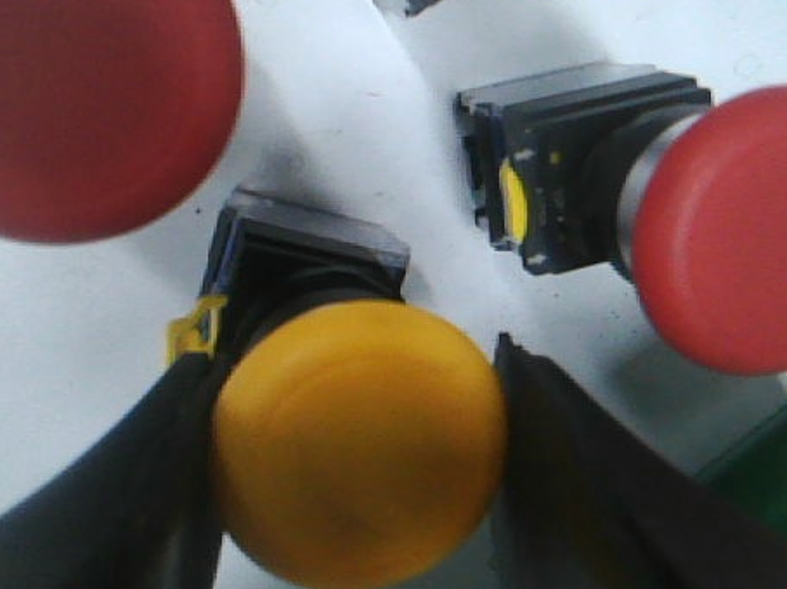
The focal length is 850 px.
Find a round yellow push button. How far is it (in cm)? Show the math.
Location: (361, 420)
Opposite edges: (214, 446), (505, 446)
Apparent size = 505 - 214 = 291 px
Actual size ≈ 3.7 cm
Distance = focal length * actual size / apparent size = 850 * 3.7 / 291 = 10.8 cm
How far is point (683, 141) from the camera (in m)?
0.106
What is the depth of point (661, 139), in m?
0.115
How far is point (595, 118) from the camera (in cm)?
13.8
